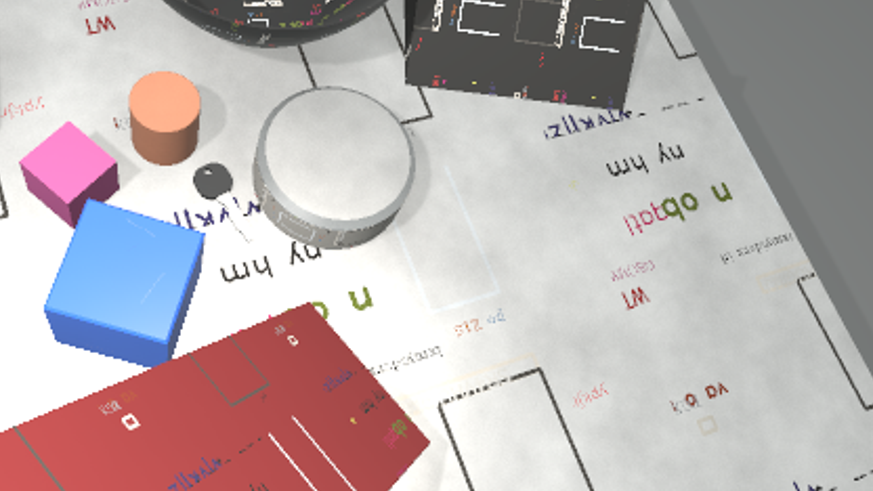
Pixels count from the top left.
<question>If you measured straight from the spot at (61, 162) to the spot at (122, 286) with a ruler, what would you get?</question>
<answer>about 8.2 centimetres</answer>
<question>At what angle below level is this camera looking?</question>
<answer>about 63 deg</answer>
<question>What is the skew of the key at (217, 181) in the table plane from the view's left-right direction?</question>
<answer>about 55 deg</answer>
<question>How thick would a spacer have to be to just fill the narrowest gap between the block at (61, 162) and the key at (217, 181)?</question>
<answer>about 3.9 centimetres</answer>
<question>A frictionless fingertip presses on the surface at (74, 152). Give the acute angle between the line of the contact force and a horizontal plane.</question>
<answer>about 90 deg</answer>
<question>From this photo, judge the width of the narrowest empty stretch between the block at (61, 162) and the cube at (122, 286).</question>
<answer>about 1.3 centimetres</answer>
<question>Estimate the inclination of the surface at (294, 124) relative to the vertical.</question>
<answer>about 90 deg</answer>
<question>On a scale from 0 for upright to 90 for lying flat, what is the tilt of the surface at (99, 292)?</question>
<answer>about 90 deg</answer>
